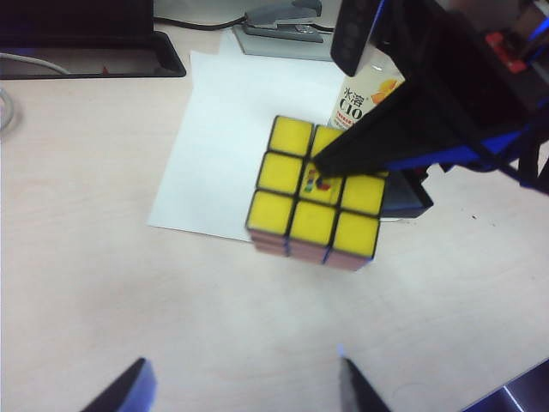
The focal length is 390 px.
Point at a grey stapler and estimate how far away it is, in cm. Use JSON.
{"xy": [283, 21], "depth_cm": 62.0}
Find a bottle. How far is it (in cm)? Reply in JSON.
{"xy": [364, 90], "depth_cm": 40.9}
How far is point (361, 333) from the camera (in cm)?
31.4
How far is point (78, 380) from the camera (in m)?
0.244
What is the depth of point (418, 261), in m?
0.381
